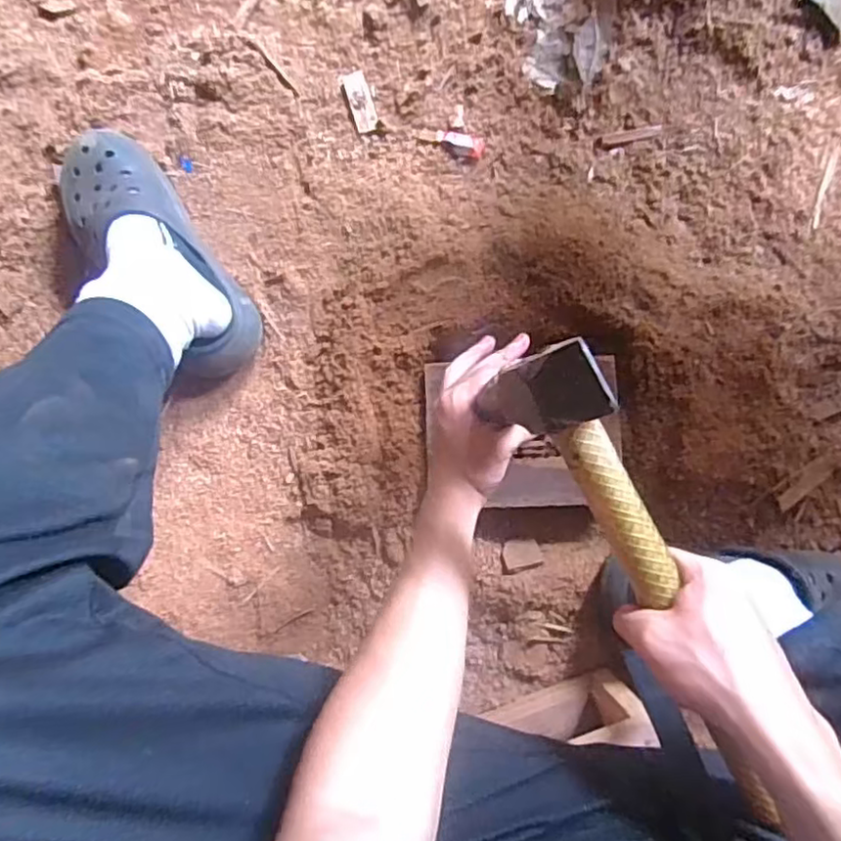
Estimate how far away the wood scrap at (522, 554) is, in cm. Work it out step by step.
Opposite edges: (500, 557), (543, 557)
Real size ≈ 4.1 cm
Size in pixels = 543 − 500 = 43 px
Focal length ≈ 650 px
Distance = focal length × real size ÷ size in pixels = 650 × 4.1 ÷ 43 = 62.0 cm
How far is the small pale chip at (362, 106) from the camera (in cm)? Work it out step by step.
Opposite edges: (351, 72), (371, 133)
Real size ≈ 6.5 cm
Size in pixels = √((371 − 351)² + (133 − 72)²) = 64 px
Distance = focal length × real size ÷ size in pixels = 650 × 6.5 ÷ 64 = 66.0 cm
